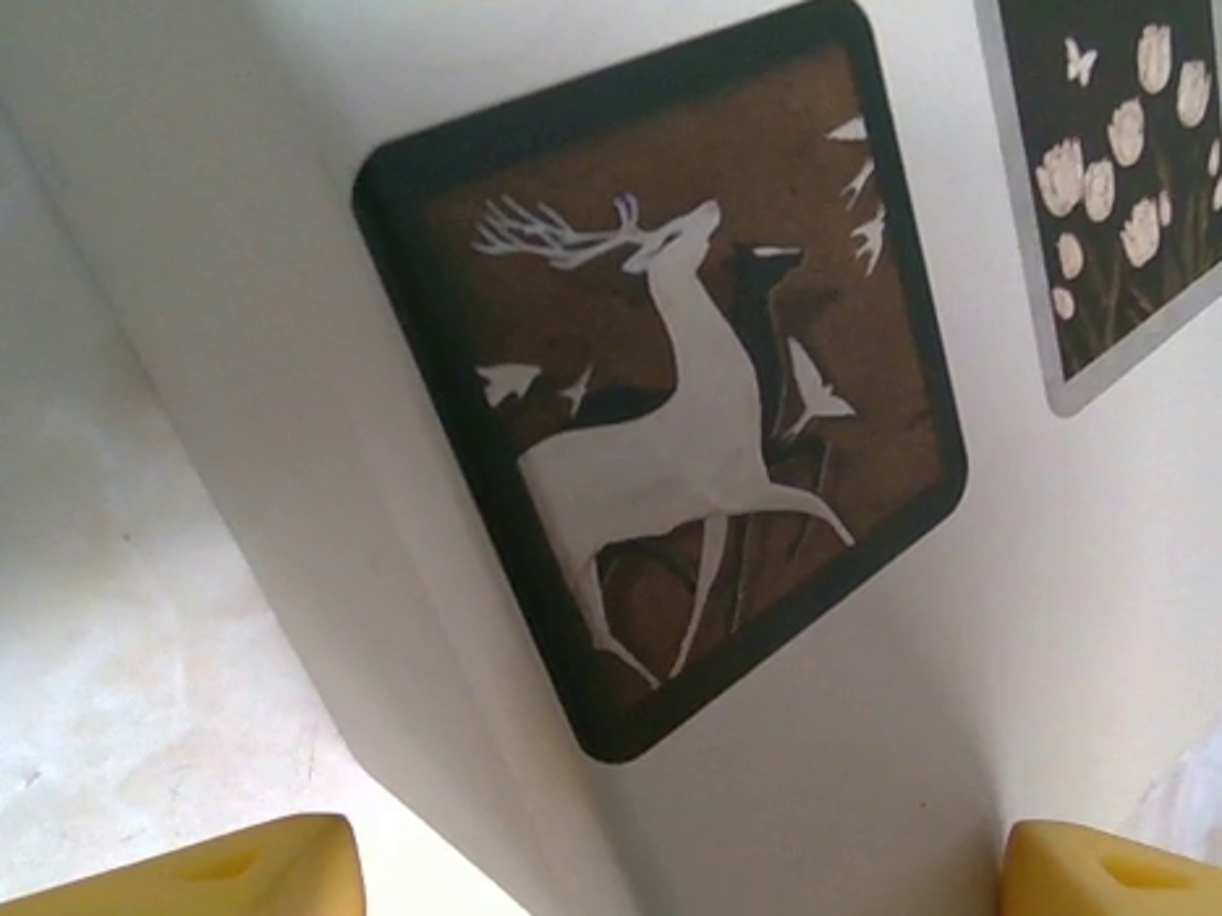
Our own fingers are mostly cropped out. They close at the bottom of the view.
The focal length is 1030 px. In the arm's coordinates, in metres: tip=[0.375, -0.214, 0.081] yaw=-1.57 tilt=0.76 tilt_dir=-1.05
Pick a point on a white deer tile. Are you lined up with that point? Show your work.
White deer tile: at (660, 372)
Spot straight below the gripper: (677, 873)
Offset right in the picture ≈ -0.017 m
Offset up in the picture ≈ 0.045 m
Picture right, in the arm's axes = (cos(yaw), sin(yaw)) = (cos(-1.57), sin(-1.57)) = (0.001, -1.000)
Picture up, in the arm's axes = (-sin(yaw), cos(yaw)) = (1.000, 0.001)
Move = offset right * picture right + offset up * picture up = -0.017 * (0.001, -1.000) + 0.045 * (1.000, 0.001) = (0.045, 0.017) m
Goal = tip + move = (0.375, -0.214) + (0.045, 0.017) = (0.420, -0.197) m
Distance to move = sqrt(0.045^2 + 0.017^2) = 0.048 m
Lined up (within 0.02 m)? 0.048 >= 0.02, so no
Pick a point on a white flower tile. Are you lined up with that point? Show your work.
White flower tile: at (1118, 137)
Spot straight below the gripper: (677, 873)
Offset right in the picture ≈ 0.032 m
Offset up in the picture ≈ 0.066 m
Picture right, in the arm's axes = (cos(yaw), sin(yaw)) = (cos(-1.57), sin(-1.57)) = (0.001, -1.000)
Picture up, in the arm's axes = (-sin(yaw), cos(yaw)) = (1.000, 0.001)
Move = offset right * picture right + offset up * picture up = 0.032 * (0.001, -1.000) + 0.066 * (1.000, 0.001) = (0.066, -0.032) m
Goal = tip + move = (0.375, -0.214) + (0.066, -0.032) = (0.441, -0.246) m
Distance to move = sqrt(0.066^2 + (-0.032)^2) = 0.073 m
Lined up (within 0.02 m)? 0.073 >= 0.02, so no
